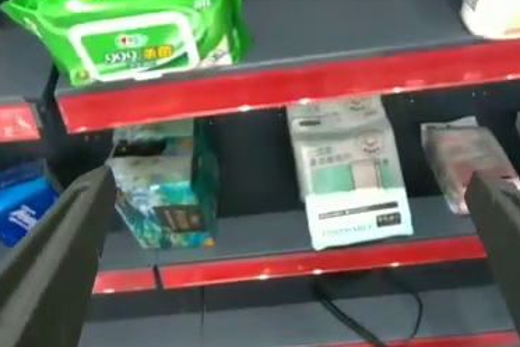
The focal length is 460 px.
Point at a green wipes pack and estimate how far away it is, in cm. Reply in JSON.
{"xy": [137, 21], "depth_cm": 41.5}
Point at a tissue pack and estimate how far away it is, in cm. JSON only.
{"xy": [10, 196], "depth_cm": 74.3}
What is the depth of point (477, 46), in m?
0.470
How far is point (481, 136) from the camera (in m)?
0.865
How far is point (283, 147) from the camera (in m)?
0.924
